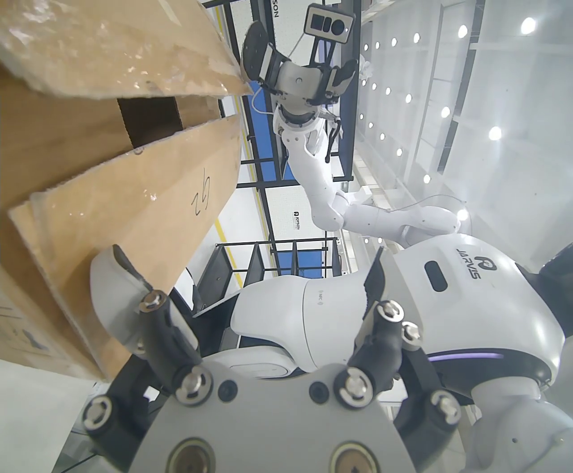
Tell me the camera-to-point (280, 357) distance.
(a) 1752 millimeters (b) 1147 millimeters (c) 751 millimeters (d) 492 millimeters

d

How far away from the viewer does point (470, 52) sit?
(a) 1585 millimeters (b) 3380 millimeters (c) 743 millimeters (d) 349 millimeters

b

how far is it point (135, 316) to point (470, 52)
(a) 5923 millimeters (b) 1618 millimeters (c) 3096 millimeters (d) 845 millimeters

a

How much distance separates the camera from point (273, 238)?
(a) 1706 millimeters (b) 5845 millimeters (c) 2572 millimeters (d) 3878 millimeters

d

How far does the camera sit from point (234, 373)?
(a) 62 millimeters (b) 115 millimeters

a

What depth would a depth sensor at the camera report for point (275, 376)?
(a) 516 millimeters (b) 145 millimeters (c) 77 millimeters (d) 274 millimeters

a

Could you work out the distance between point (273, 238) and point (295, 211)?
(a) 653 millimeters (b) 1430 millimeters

a

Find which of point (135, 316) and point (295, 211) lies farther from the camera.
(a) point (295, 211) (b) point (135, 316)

a

